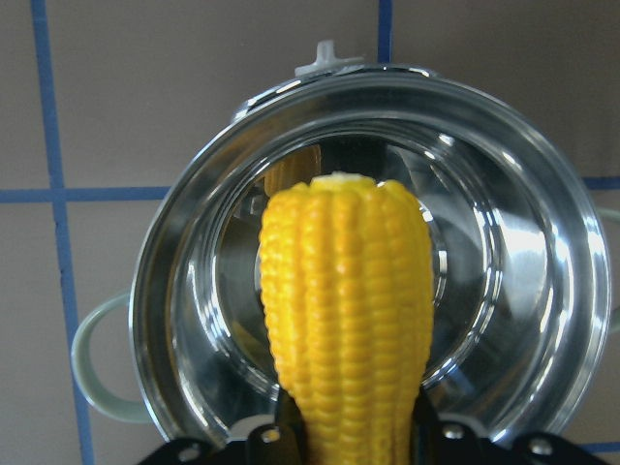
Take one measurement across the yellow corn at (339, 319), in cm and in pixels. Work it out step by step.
Actual size ≈ 4.8 cm
Opposite edges: (265, 319), (432, 319)
Size in pixels = 432 - 265 = 167 px
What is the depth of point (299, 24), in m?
0.316
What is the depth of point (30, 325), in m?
0.345
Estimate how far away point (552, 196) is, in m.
0.224
